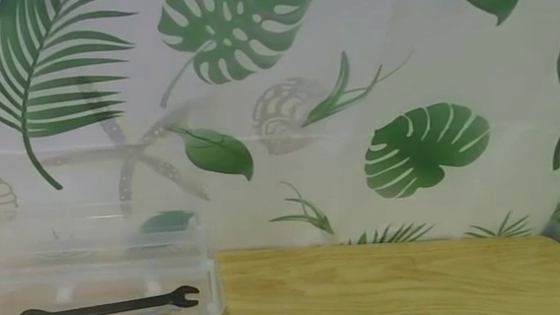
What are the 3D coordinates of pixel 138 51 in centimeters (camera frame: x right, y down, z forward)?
(-13.2, -11.1, 47.8)

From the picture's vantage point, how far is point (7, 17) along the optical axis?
1.396 ft

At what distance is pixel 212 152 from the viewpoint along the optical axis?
1.876ft

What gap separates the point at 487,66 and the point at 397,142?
0.115 metres

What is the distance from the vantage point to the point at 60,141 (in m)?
0.522

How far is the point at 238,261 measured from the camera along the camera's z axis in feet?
2.195

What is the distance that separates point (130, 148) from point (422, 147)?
1.085 feet

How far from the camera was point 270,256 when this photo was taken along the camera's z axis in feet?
2.241

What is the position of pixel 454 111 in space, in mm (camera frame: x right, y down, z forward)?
(181, -51, 615)

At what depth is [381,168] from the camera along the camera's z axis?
637mm

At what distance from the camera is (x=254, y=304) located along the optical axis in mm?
608

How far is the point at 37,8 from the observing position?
1.402 ft

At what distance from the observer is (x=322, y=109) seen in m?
0.565

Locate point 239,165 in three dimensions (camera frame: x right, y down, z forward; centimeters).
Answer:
(-4.7, 1.0, 59.7)
